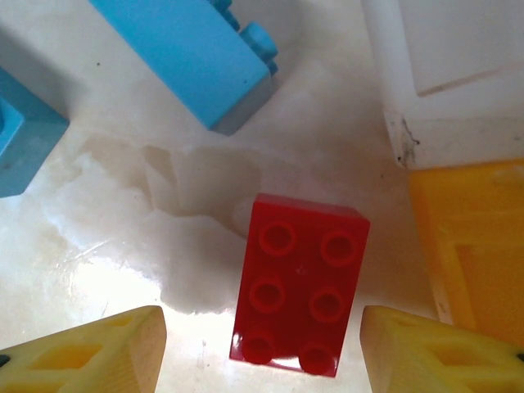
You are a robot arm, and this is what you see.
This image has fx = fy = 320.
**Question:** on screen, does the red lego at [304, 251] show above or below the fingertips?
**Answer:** In the image, the red lego at [304, 251] is above the fingertips.

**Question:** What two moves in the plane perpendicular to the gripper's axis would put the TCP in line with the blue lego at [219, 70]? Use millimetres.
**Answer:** It's 10 mm left and 68 mm up in the gripper's frame.

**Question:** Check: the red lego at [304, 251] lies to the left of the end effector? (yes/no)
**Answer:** No.

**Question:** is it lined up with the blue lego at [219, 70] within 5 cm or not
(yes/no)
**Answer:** No.

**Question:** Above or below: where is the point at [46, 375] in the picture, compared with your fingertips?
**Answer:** The point at [46, 375] appears below the fingertips in the picture.

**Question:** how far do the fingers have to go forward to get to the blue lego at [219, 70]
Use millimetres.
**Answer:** Estimated 6 mm.

